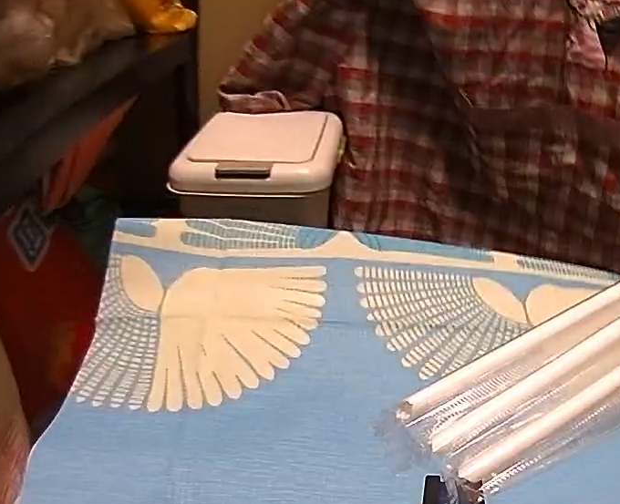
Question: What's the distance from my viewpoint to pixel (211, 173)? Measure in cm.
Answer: about 63.2 cm

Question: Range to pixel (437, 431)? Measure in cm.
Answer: about 12.3 cm

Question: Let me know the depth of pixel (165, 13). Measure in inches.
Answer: about 28.2 in

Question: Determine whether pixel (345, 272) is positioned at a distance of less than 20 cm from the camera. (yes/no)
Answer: no

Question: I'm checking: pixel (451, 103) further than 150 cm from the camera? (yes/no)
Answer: no

